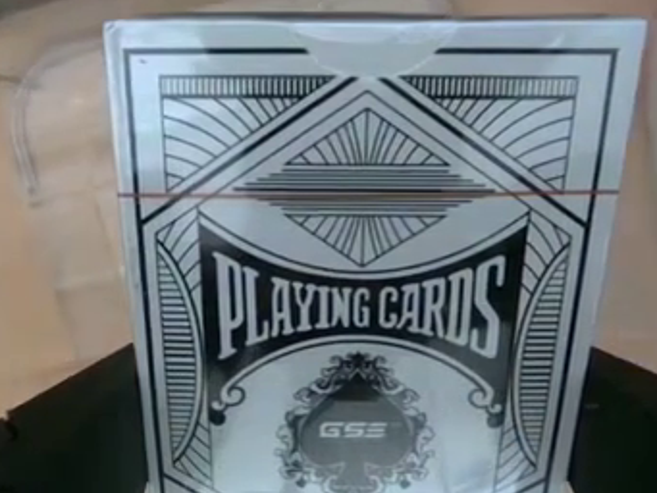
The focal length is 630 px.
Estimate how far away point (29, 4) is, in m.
0.187
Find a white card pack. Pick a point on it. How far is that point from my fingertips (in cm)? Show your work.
Where the fingertips would meet: pixel (349, 358), depth: about 11.0 cm
White card pack: pixel (370, 162), depth: about 7.9 cm
Forward = object depth - fingertip depth = 7.9 - 11.0 = -3.1 cm
Right of the fingertips: about 0.0 cm
Down from the fingertips: about -3.0 cm
Straight-line distance = sqrt(forward^2 + right^2 + down^2) = sqrt((-3.1)^2 + 0.0^2 + (-3.0)^2) = 4.3 cm
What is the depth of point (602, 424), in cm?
8.6
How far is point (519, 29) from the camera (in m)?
0.073
